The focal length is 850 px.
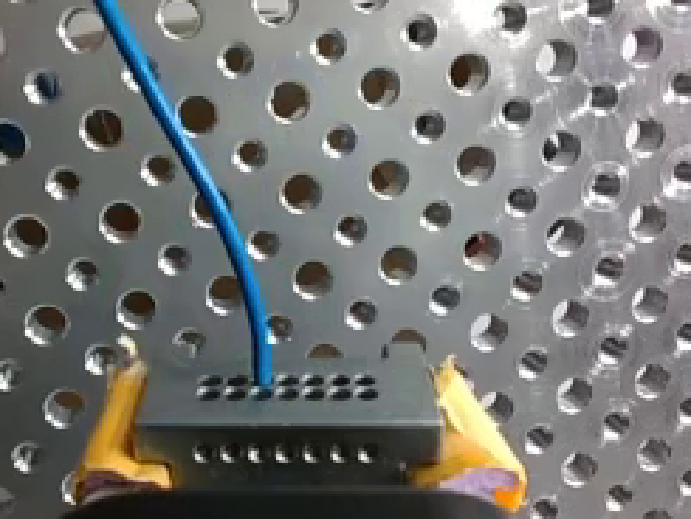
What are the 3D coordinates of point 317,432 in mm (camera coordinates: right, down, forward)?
(-4, 24, 119)

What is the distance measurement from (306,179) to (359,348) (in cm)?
4.2

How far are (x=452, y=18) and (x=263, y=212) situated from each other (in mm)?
58

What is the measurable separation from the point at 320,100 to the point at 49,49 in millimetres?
57

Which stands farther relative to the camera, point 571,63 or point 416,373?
point 571,63

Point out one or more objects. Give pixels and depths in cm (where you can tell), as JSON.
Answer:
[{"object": "dark grey rectangular connector", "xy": [289, 410], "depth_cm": 12.1}, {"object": "thin blue cable", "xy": [176, 139]}, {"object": "perforated metal counter", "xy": [588, 198], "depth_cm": 20.3}]

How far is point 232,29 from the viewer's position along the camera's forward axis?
7.00 inches

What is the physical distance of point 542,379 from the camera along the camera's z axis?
8.34 inches

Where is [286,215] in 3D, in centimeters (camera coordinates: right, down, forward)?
(-1.3, -1.0, 18.9)

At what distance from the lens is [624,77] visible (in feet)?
0.652

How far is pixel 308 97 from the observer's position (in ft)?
0.606

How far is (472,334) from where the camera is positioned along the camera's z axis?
210 mm

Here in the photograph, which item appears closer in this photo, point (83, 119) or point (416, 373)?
point (416, 373)

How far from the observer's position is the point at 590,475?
22.1 cm

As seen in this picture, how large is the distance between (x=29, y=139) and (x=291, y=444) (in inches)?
3.73

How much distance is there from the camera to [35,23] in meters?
0.169

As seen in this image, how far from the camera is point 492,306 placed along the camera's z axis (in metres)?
0.204

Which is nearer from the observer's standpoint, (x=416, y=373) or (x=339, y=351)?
(x=416, y=373)
